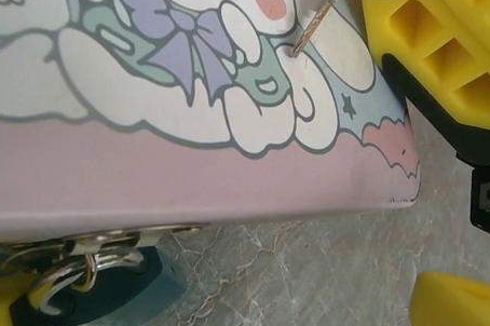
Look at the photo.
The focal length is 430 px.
A curtain drawn sideways across the camera's view hides the padlock at <121, 299> sooner than the key at <323, 7>. Was it drawn from the left or right?
=> Left
Shifting the padlock at <121, 299> which way, left or right in the camera view, would widen the horizontal gap between it and the key at <323, 7>?
=> Left
